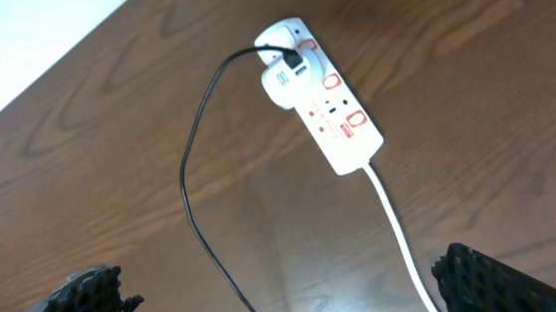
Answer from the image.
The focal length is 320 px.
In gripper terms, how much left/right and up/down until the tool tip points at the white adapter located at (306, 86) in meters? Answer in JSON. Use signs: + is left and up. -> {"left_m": -0.042, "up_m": 0.000}
